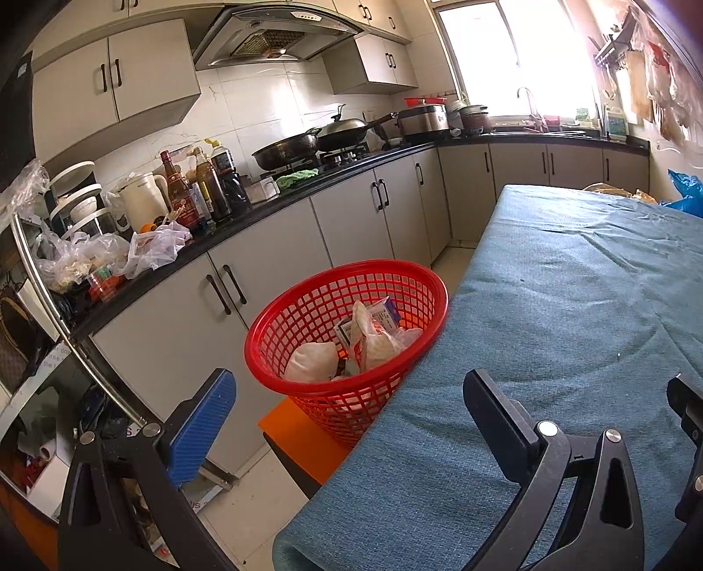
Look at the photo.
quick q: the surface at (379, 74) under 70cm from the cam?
No
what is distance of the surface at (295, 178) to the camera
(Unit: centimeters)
It's about 88.9cm away.
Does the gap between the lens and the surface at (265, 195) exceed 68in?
No
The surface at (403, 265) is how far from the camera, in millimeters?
About 307mm from the camera.
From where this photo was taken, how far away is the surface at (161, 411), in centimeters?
It's about 56.3cm away.
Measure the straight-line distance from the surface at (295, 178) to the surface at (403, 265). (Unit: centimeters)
About 73.7cm apart.
